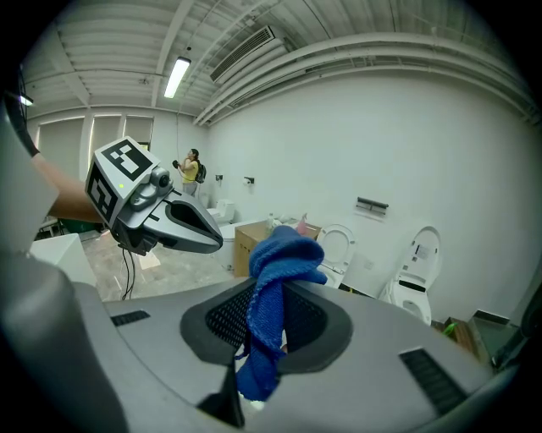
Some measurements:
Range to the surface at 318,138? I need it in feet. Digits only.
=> 4.4
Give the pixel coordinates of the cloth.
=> 279,279
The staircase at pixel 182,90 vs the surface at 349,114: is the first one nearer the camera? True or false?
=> Staircase not visible
